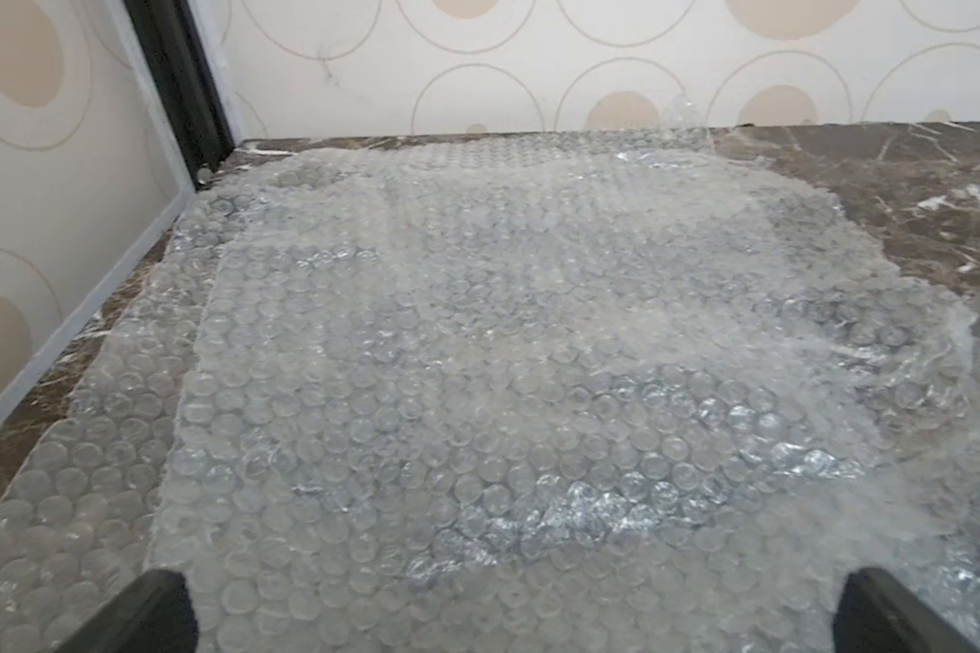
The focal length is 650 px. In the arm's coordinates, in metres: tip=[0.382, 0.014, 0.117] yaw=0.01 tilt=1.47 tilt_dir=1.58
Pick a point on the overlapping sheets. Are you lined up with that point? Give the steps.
Overlapping sheets: at (497, 360)
Spot straight below the gripper: below the image
Error right in the image: about -0.012 m
Error up in the image: about 0.160 m
Image right, in the arm's axes = (cos(yaw), sin(yaw)) = (cos(0.01), sin(0.01)) = (1.000, 0.010)
Image up, in the arm's axes = (-sin(yaw), cos(yaw)) = (-0.010, 1.000)
Move = error right * image right + error up * image up = -0.012 * (1.000, 0.010) + 0.160 * (-0.010, 1.000) = (-0.014, 0.160) m
Target = tip + move = (0.382, 0.014) + (-0.014, 0.160) = (0.368, 0.174) m
Distance to move = sqrt((-0.014)^2 + 0.160^2) = 0.161 m
Lined up (within 0.02 m)? 0.161 >= 0.02, so no
